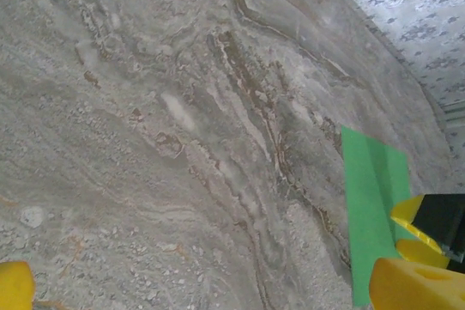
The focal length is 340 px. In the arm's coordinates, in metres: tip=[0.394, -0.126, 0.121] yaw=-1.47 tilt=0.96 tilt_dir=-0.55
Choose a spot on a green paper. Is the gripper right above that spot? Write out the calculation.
Green paper: at (376, 168)
Going straight down, the gripper lands at: (64, 262)
Error right in the picture ≈ 0.382 m
Error up in the picture ≈ 0.101 m
Picture right, in the arm's axes = (cos(yaw), sin(yaw)) = (cos(-1.47), sin(-1.47)) = (0.101, -0.995)
Picture up, in the arm's axes = (-sin(yaw), cos(yaw)) = (0.995, 0.101)
Move = error right × picture right + error up × picture up = 0.382 × (0.101, -0.995) + 0.101 × (0.995, 0.101) = (0.139, -0.370) m
New position = tip + move = (0.394, -0.126) + (0.139, -0.370) = (0.533, -0.496) m
Distance to move = √(0.139² + (-0.370)²) = 0.395 m
Lined up (within 0.02 m)? 0.395 ≥ 0.02, so no
